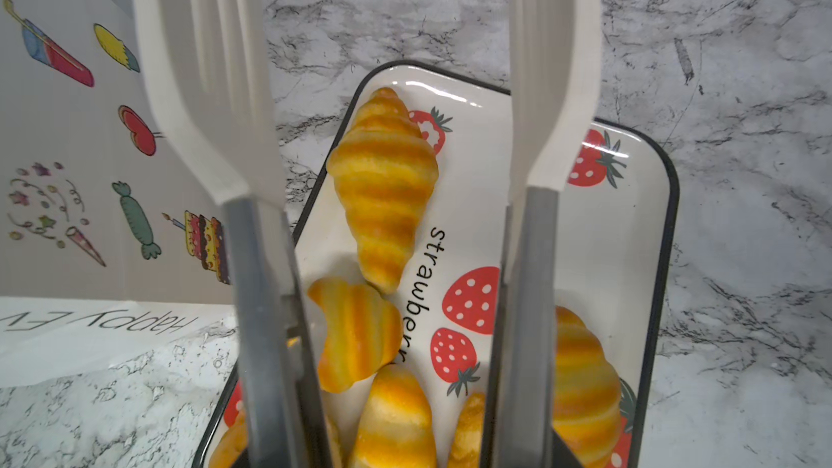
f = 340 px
<question>Which is closest to the pincers, the strawberry-printed tray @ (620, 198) or the striped croissant @ (382, 164)?</question>
<answer>The striped croissant</answer>
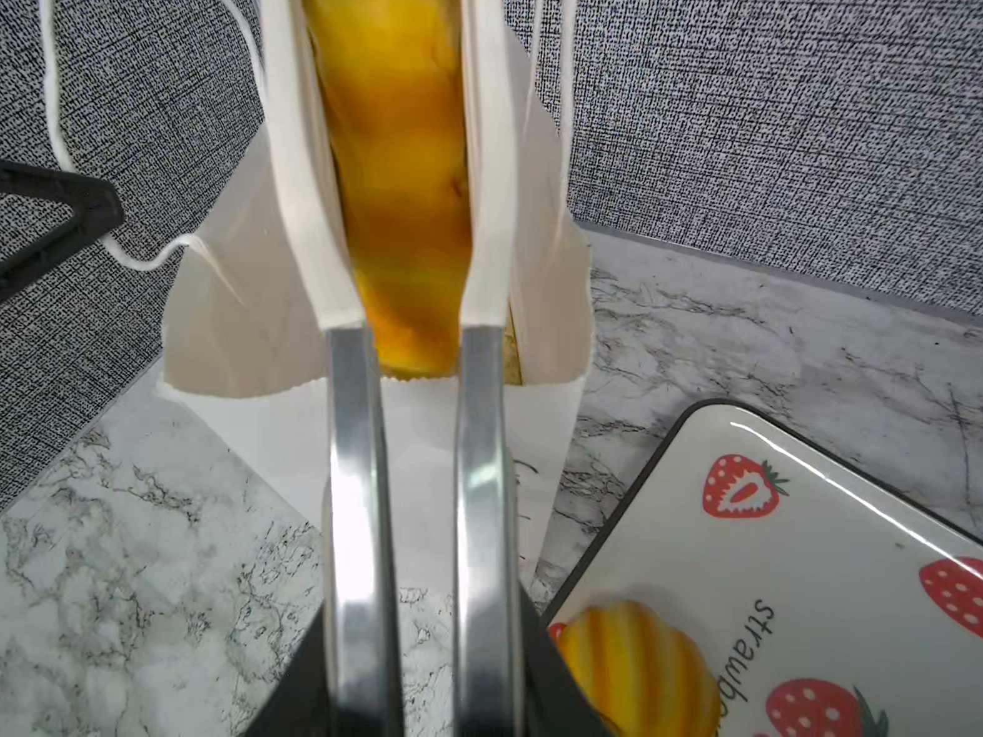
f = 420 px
<question>Which is closest to the pincers, the strawberry-printed tray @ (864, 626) or the white paper bag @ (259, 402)?</question>
<answer>The white paper bag</answer>
